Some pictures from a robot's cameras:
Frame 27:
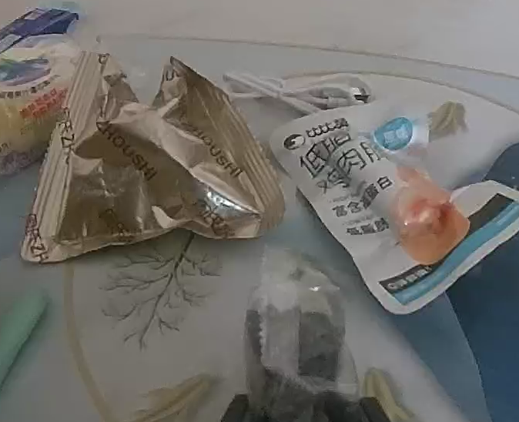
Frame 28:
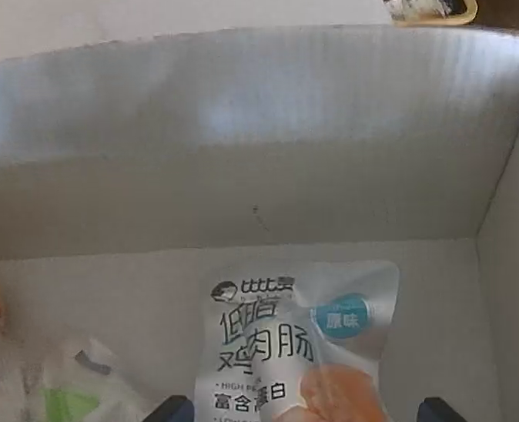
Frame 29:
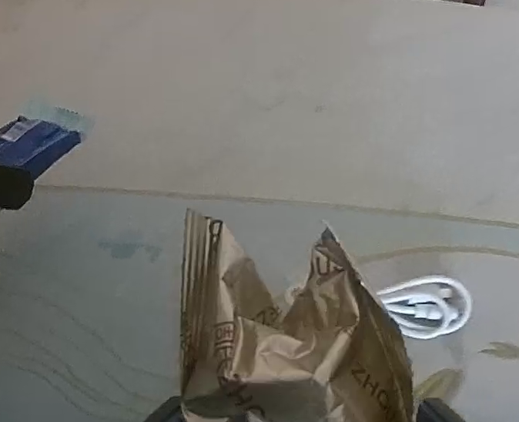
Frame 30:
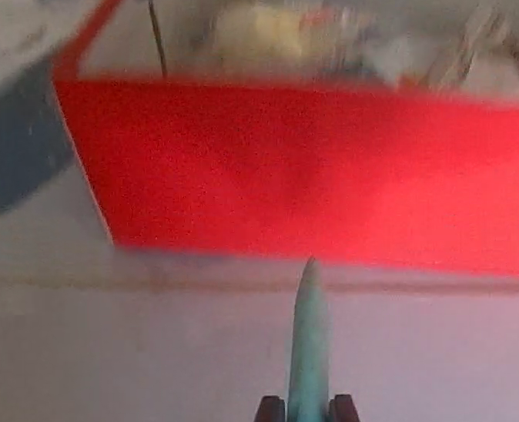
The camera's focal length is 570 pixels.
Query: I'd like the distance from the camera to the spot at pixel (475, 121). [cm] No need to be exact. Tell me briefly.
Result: It's about 19 centimeters away.
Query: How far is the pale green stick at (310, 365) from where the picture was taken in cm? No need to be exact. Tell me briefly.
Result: Estimated at 13 centimeters.
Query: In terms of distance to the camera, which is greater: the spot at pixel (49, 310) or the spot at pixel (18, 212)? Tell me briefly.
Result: The spot at pixel (18, 212) lies farther out.
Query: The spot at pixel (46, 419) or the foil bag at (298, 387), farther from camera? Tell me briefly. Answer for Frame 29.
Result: It's the spot at pixel (46, 419).
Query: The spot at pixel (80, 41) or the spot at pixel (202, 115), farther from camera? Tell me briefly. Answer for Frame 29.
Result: I'd go with the spot at pixel (80, 41).
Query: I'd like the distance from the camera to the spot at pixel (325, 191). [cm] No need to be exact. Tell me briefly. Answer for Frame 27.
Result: Estimated at 23 centimeters.
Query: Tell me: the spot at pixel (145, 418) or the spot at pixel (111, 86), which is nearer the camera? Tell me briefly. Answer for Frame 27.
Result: The spot at pixel (145, 418), by the look of it.
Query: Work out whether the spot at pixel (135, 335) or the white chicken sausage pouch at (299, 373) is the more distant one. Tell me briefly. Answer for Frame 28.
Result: That would be the spot at pixel (135, 335).
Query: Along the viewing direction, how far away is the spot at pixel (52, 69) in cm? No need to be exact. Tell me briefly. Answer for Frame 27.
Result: I'd say 26 centimeters.
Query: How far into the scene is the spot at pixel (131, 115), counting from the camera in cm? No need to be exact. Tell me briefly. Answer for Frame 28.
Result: It's about 18 centimeters away.
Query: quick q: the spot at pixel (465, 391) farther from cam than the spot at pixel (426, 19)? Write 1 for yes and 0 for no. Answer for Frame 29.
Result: 0
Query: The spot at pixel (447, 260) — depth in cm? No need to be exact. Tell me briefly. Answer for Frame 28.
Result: Close to 23 centimeters.
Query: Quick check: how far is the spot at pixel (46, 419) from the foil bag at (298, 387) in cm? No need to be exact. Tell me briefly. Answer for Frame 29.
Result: Just about 13 centimeters.
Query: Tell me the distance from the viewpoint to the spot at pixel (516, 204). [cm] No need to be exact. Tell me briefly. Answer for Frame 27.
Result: The depth is 20 centimeters.
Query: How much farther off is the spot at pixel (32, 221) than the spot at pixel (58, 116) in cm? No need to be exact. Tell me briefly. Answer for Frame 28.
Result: It's 4 centimeters deeper.
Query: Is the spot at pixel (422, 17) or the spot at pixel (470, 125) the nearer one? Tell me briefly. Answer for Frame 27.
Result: It looks like the spot at pixel (470, 125) is nearer.
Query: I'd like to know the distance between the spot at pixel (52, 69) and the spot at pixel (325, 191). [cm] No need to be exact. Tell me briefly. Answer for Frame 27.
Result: Around 14 centimeters.
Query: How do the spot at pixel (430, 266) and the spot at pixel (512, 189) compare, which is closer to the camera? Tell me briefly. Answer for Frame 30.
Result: The spot at pixel (512, 189) is closest.
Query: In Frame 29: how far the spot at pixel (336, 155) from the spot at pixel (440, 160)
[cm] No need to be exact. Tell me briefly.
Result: About 6 centimeters apart.
